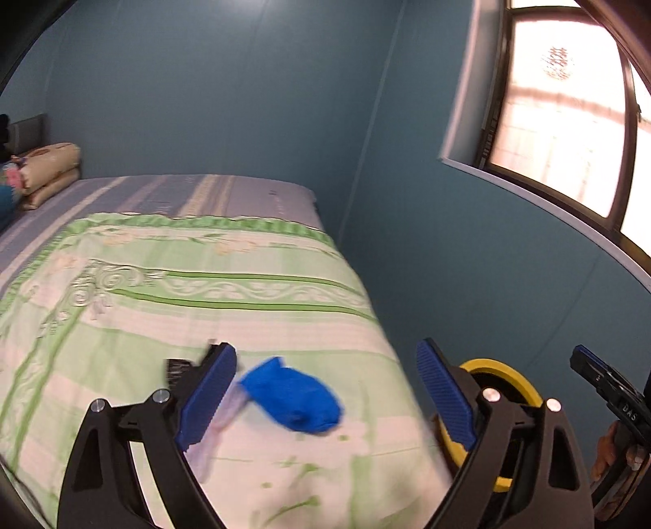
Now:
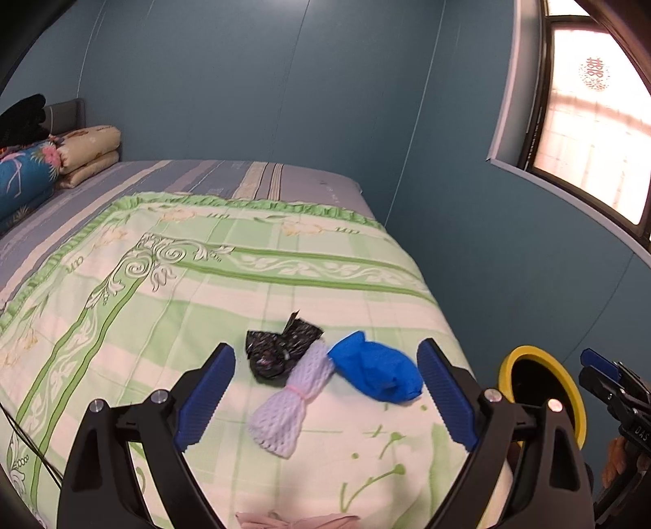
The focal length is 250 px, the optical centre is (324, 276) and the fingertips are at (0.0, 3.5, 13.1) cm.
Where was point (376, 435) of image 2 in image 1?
[288, 465]
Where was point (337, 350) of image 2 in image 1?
[251, 378]
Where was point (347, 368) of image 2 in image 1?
[260, 396]
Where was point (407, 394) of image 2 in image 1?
[316, 427]
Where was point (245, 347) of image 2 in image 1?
[164, 376]
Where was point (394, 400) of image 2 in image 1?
[307, 430]
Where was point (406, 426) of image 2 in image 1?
[321, 457]
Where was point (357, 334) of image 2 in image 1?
[273, 360]
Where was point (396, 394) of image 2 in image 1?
[306, 425]
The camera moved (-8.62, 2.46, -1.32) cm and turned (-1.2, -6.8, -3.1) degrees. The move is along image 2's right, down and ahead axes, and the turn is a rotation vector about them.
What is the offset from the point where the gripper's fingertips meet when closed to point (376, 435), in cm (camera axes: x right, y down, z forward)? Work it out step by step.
Match in image 1: (288, 465)
Lens distortion: too large to triangulate
Depth: about 24.5 cm
Right of the camera: about 6.0 cm
Down from the camera: about 18.6 cm
From the fingertips = (right, down, depth) - fingertips = (6.0, 18.6, 24.5) - (0.0, 3.5, 13.1) = (6.0, 15.1, 11.4) cm
If I closed now, would that point be between the fingertips? no
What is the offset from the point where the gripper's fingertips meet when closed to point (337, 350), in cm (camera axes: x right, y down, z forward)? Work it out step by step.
Match in image 1: (251, 378)
Lens distortion: too large to triangulate
Depth: about 32.3 cm
Right of the camera: about 1.7 cm
Down from the camera: about 9.9 cm
From the fingertips = (right, down, depth) - fingertips = (1.7, 9.9, 32.3) - (0.0, 3.5, 13.1) = (1.7, 6.4, 19.2) cm
If I closed now, would that point be between the fingertips? no
